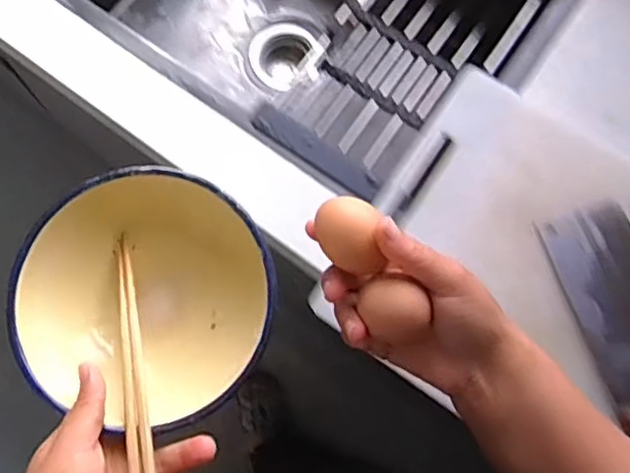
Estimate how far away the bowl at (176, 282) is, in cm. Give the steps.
Edges: (158, 166), (158, 443)
Actual size ≈ 19.9 cm
Size in the image = 443 − 166 = 277 px
Focal length ≈ 610 px
Depth = focal length × actual size ÷ size in the image = 610 × 19.9 ÷ 277 = 43.8 cm
